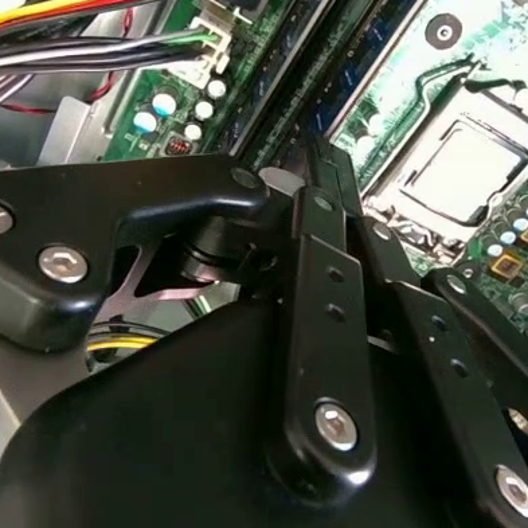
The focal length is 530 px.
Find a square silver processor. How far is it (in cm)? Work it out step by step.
Location: (476, 151)
Edge pixels: (415, 223), (511, 107)
Size in pixels = sqrt((511 - 415)**2 + (223 - 107)**2) = 151 px
Real size ~ 5.5 cm
Depth = focal length * real size / size in pixels = 530 * 5.5 / 151 = 19.3 cm
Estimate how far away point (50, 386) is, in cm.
6.9
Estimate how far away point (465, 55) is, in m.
0.18
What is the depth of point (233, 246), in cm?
11.4
